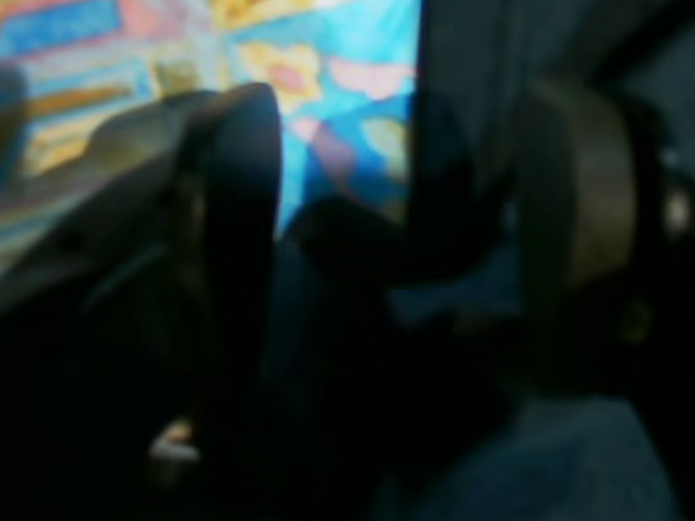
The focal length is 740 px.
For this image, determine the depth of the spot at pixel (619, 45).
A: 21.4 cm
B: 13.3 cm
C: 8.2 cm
B
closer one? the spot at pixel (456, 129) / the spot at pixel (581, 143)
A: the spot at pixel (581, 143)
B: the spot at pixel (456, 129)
A
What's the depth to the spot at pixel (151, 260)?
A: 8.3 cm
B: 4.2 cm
A
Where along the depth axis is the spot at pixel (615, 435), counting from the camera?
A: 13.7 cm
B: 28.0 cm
A
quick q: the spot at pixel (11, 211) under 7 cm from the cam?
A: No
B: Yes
A
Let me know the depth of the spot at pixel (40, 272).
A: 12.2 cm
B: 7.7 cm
B
